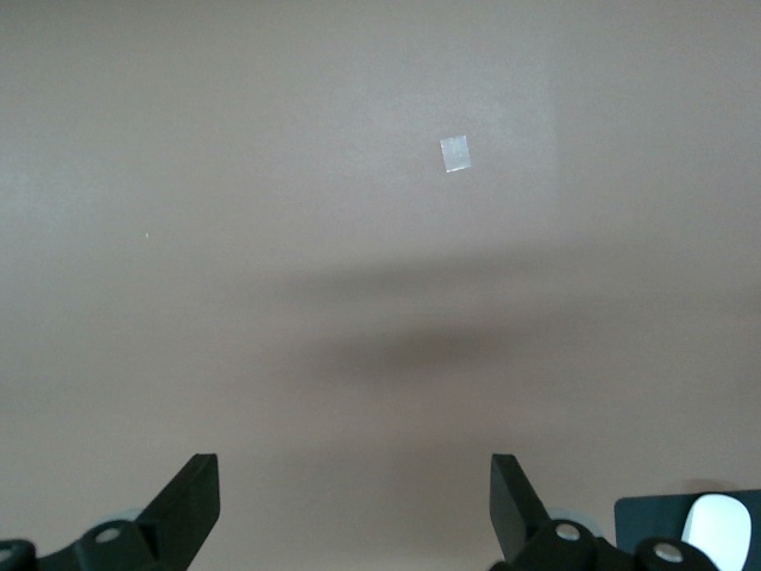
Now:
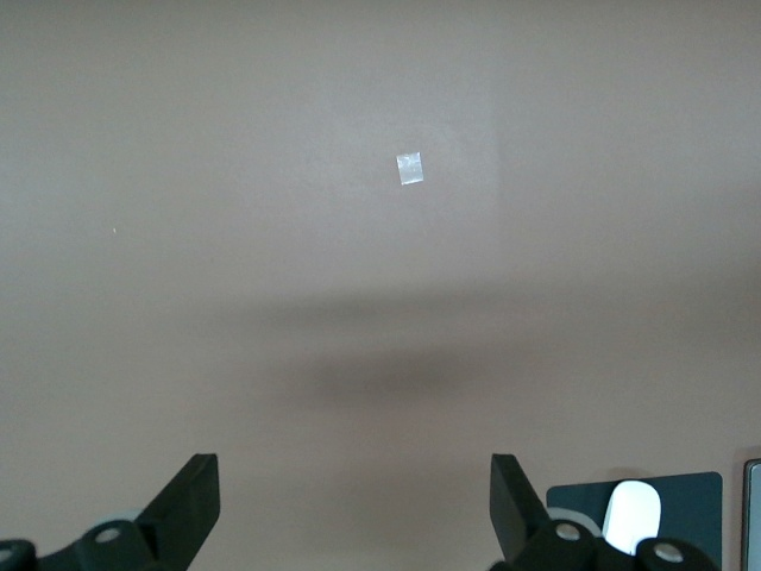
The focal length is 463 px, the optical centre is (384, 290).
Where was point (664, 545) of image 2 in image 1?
on the gripper
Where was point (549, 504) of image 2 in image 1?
[617, 517]
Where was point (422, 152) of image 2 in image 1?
[469, 135]
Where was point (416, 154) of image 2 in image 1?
[462, 137]
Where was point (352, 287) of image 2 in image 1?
[395, 286]
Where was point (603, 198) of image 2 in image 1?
[682, 176]
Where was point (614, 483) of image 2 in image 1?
[693, 496]
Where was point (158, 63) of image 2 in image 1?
[180, 54]
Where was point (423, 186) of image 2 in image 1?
[471, 173]
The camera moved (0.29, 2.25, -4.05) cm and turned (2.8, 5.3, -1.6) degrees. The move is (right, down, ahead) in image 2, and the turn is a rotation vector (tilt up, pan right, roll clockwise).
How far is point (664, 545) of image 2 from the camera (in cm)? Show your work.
Same point in image 1: it moves with the camera, so can't triangulate
Estimated depth ~ 9.7 cm
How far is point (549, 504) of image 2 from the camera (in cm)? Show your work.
Same point in image 1: (617, 517)
Lens distortion: small
Corrected for the turn = (617, 517) rotated by (-2.8, -5.3, 1.6) degrees = (564, 542)
Shift in y = 542 - 504 = 38 px
Pixels from centre = 542 - 290 = 252 px
Depth = (focal length * move down - pixels from centre * move ahead) / shift = (463 * 2.25 - 252 * (-4.05)) / 38 = (1041.75 - (-1020.6)) / 38 = 2062.35 / 38 = 54.3 cm
